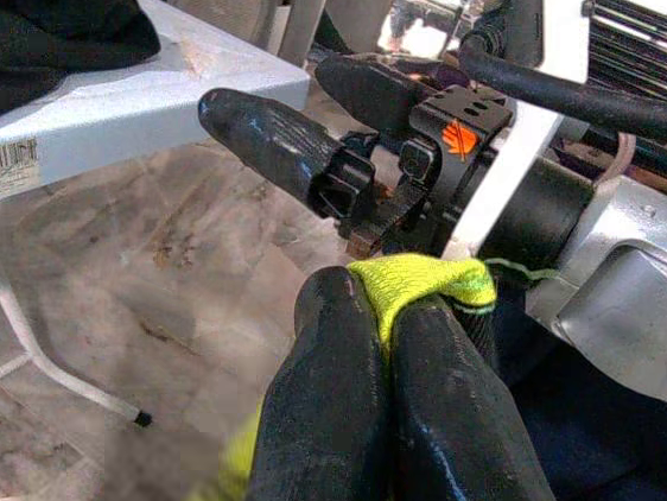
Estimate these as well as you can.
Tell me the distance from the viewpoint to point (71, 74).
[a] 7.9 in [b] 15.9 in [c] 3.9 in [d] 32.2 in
b
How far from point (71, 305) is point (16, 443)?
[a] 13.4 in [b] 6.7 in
a
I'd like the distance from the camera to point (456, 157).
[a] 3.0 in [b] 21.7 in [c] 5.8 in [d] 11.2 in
c
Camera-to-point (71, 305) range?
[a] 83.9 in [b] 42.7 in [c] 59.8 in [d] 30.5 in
b
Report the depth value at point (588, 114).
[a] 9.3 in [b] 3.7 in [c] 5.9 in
b
